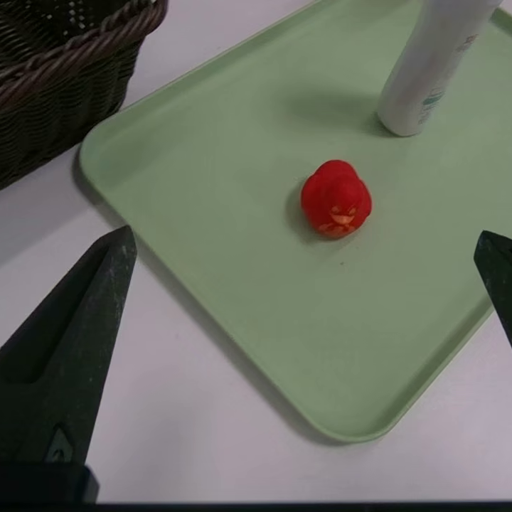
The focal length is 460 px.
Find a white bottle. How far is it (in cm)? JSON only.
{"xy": [451, 20], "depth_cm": 26.3}
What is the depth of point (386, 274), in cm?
29.9
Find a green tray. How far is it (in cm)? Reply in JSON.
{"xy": [350, 313], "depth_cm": 28.6}
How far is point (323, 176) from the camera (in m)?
0.295
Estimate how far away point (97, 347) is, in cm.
9.6
